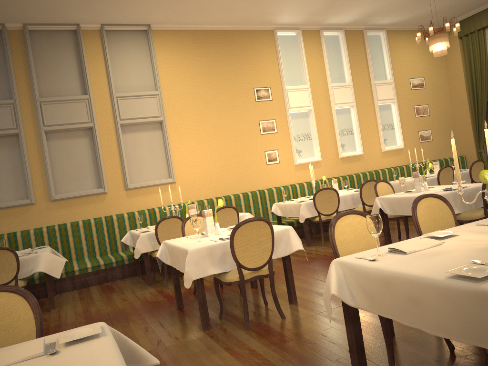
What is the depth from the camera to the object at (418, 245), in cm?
238.4
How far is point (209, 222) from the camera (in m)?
4.469
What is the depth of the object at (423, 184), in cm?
539.2
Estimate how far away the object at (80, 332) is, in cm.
172.7
